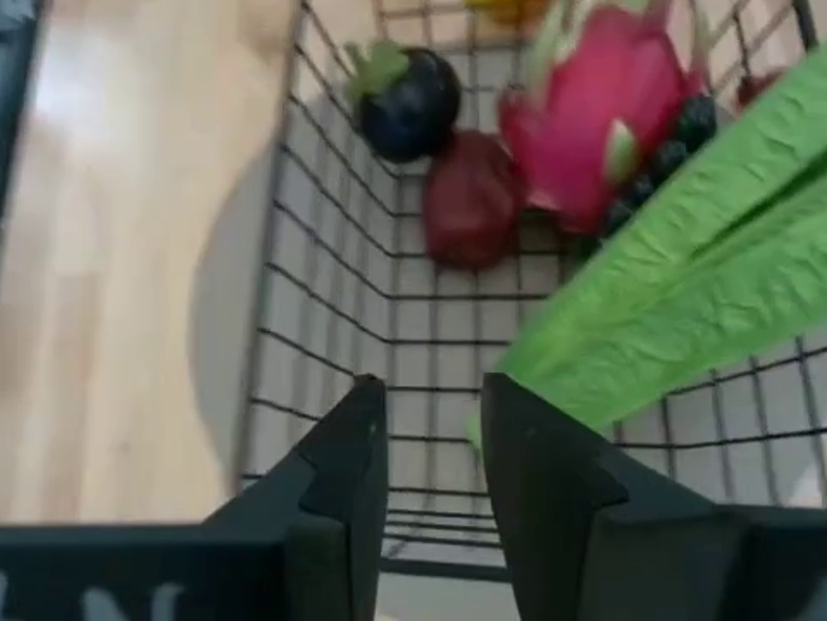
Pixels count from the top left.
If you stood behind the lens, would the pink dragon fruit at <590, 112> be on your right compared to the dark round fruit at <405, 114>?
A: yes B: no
A

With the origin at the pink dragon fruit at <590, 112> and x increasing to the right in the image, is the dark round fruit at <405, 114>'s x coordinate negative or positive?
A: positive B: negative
B

